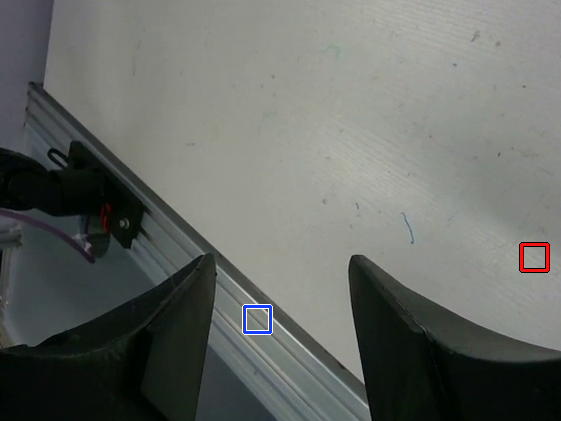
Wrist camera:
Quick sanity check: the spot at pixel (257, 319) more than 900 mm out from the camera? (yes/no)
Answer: no
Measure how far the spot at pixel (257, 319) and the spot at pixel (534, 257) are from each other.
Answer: about 253 mm
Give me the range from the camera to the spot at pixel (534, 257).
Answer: about 245 mm
